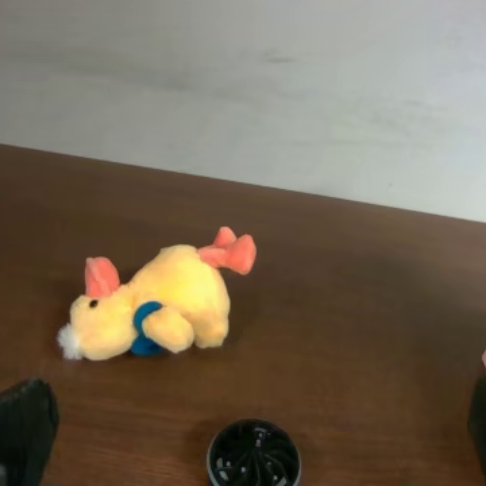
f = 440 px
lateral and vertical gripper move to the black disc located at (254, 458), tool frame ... 0.2 inches left and 5.4 inches down
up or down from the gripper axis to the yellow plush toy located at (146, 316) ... Down
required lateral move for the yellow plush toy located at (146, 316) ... Left
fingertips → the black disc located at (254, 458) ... 6.4 inches
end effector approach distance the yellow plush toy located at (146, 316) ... 7.0 inches
